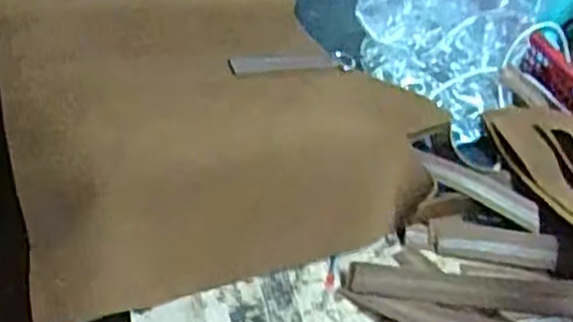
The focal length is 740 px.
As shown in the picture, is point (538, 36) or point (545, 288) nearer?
point (545, 288)

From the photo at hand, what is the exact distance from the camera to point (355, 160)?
554 mm

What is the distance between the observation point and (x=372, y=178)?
1.794ft

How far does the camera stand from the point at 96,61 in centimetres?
60.3

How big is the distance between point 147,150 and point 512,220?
27.5 centimetres

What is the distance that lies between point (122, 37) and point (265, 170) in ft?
0.639

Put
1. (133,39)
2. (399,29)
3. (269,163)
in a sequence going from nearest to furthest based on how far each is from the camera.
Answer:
(269,163) < (133,39) < (399,29)

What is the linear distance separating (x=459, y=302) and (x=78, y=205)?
10.08 inches

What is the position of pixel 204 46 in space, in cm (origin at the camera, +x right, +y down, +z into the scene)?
(-7.3, -10.2, 64.5)

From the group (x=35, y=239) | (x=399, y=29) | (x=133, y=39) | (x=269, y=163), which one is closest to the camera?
(x=35, y=239)

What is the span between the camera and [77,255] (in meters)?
0.464

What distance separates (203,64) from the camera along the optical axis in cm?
62.6

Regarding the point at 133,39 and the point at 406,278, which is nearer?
the point at 406,278

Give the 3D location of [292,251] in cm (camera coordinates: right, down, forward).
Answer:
(0.3, 6.3, 51.7)

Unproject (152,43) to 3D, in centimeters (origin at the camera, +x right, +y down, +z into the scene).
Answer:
(-11.7, -10.3, 63.1)

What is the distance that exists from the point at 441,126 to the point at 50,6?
1.176 feet

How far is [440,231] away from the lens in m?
0.570

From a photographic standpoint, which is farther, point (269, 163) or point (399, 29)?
point (399, 29)

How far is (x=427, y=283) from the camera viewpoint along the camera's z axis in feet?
1.634

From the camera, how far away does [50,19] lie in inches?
25.01

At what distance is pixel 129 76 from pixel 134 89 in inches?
0.73

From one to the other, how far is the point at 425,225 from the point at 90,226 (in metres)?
0.249

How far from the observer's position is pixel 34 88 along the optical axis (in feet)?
1.886
